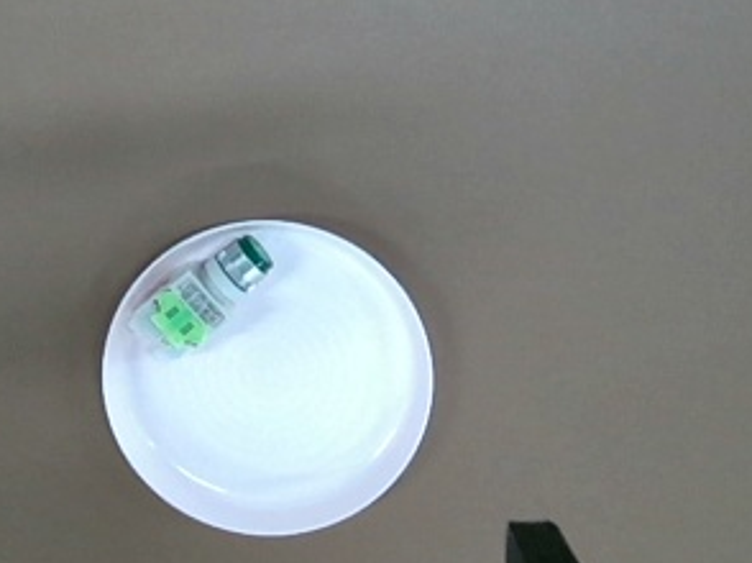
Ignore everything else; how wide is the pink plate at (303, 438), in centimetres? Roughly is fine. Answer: 19 cm.
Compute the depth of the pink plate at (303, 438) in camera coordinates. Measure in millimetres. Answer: 568 mm.
